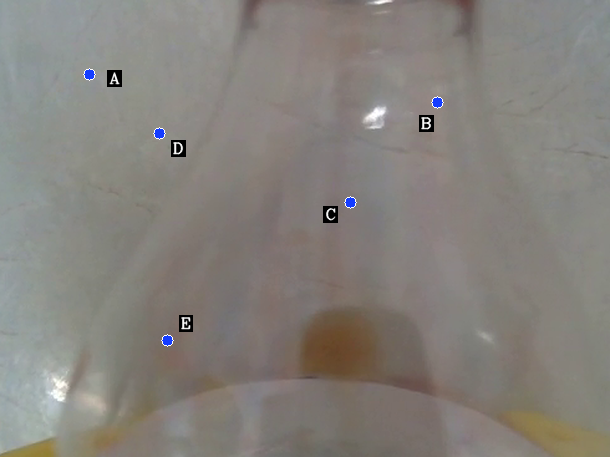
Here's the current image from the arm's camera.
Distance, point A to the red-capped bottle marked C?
Approximately 5.1 cm.

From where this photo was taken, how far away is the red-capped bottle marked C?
Approximately 8.7 cm.

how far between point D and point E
Approximately 3.8 cm.

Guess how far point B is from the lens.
Approximately 8.5 cm.

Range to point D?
Approximately 8.9 cm.

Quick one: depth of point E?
Approximately 9.1 cm.

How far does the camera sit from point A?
Approximately 8.8 cm.

